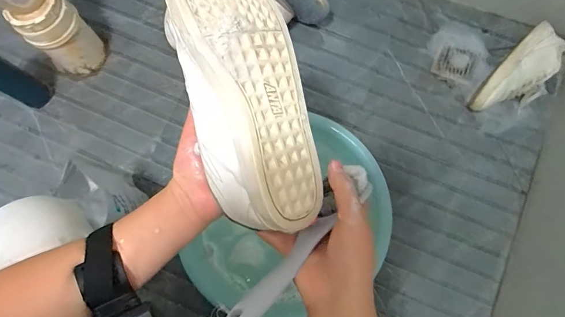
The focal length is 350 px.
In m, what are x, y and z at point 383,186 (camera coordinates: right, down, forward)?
(0.189, 0.053, 0.658)

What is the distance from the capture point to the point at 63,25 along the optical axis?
704mm

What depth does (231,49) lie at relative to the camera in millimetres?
280

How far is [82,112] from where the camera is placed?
0.817m

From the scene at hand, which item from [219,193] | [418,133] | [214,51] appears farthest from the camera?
[418,133]

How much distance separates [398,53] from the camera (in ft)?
2.762

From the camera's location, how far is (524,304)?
64.3 centimetres

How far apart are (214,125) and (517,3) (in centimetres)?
83.7

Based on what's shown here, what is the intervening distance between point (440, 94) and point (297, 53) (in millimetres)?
343

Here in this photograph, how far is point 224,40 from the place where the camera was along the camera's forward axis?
278 mm

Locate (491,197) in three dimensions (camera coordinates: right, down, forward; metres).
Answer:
(0.446, 0.084, 0.750)

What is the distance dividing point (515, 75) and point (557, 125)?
0.545ft

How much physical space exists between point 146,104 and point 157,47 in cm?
14.8

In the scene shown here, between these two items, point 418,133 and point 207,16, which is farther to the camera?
point 418,133

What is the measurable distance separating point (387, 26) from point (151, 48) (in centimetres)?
57.0

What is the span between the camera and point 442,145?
782 millimetres

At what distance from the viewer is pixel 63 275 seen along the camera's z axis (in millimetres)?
290

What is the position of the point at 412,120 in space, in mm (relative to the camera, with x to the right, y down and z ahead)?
(295, -87, 804)

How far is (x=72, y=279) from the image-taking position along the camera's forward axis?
29.2 cm

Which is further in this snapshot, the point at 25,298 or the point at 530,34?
the point at 530,34

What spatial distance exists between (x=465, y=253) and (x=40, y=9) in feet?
3.167

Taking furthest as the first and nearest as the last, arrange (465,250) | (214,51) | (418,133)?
(418,133), (465,250), (214,51)
